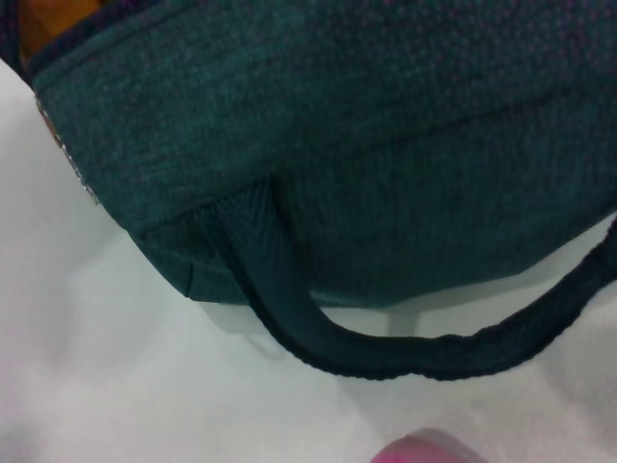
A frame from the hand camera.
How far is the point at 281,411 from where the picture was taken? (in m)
Roughly 0.273 m.

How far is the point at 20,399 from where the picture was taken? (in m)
Roughly 0.291 m.

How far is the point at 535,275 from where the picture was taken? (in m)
Roughly 0.282 m.

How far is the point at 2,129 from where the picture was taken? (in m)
Roughly 0.366 m.

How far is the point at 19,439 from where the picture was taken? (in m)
Roughly 0.283 m.

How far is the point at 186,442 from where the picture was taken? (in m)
Roughly 0.273 m.

